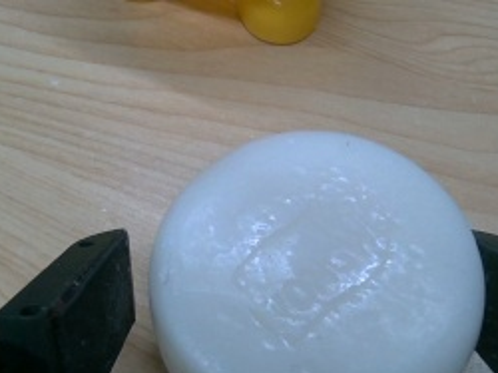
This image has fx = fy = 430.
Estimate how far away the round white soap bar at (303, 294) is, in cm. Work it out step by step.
Actual size ≈ 5.8 cm
Edge pixels: (152, 294), (483, 294)
Apparent size = 483 - 152 = 331 px
Distance from the camera = focal length · actual size / apparent size = 430 · 5.8 / 331 = 7.5 cm
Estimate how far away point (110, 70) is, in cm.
15.5
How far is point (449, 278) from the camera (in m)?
0.07
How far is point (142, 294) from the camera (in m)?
0.10
